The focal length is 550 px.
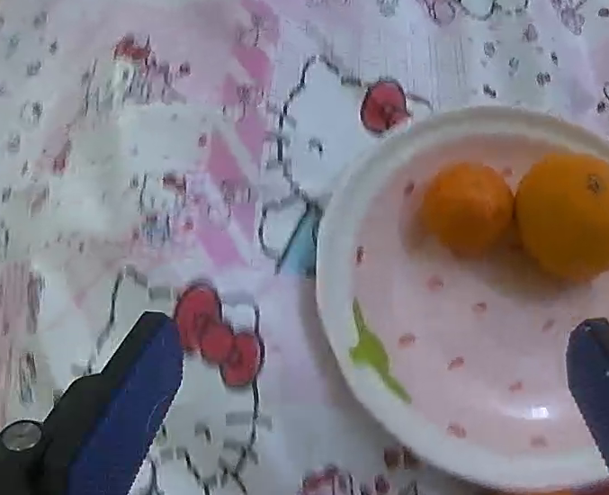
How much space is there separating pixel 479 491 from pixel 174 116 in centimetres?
23.1

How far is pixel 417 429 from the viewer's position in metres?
0.213

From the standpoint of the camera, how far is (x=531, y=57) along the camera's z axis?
0.994ft

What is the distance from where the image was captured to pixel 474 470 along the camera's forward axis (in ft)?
0.661

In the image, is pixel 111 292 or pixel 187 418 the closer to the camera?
pixel 187 418

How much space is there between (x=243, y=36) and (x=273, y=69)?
0.030 m

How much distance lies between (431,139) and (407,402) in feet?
0.442

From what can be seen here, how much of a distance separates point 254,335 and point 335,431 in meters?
0.053

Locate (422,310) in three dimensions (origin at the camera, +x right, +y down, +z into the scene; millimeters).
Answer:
(55, 31, 260)

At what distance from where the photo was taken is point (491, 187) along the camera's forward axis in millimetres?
251

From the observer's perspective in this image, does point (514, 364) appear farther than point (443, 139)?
No

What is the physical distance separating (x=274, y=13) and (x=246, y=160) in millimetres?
104

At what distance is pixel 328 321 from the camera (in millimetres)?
231

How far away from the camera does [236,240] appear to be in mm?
255

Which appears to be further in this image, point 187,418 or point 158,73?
point 158,73

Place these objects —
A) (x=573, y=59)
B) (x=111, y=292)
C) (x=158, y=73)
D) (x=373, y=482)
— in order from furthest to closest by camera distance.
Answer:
(x=573, y=59) → (x=158, y=73) → (x=111, y=292) → (x=373, y=482)

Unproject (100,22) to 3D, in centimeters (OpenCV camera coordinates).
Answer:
(-13.5, -13.9, 31.8)

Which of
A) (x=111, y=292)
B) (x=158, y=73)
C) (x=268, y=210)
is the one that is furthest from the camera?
(x=158, y=73)

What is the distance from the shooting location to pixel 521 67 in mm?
305

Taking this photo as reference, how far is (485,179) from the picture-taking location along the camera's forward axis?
25.5 centimetres

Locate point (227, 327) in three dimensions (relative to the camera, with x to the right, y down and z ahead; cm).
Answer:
(-3.3, 3.4, 23.2)

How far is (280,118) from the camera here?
28.3 cm

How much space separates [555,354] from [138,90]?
25.4cm
